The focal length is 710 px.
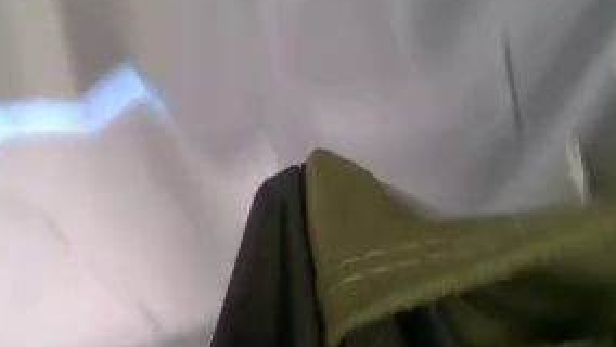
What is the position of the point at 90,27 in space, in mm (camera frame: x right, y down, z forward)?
(-355, -238, 1129)

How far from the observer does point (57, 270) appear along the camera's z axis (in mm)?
1060

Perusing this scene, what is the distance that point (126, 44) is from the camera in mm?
1204

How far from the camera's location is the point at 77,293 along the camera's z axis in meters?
1.04

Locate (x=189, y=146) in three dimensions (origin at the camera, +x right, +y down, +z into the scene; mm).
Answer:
(-212, -48, 1248)

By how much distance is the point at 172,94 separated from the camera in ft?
4.18

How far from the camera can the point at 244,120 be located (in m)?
1.29

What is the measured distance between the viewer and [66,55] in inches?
44.96

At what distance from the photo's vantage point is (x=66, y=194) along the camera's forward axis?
1149 mm

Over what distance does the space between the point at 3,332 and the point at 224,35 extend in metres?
0.60

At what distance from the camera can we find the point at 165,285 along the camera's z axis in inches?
42.08

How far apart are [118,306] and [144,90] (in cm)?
44.0

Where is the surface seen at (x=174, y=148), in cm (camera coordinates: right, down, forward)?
(-23.8, -4.4, 124.0)

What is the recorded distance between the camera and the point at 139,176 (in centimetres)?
119.1
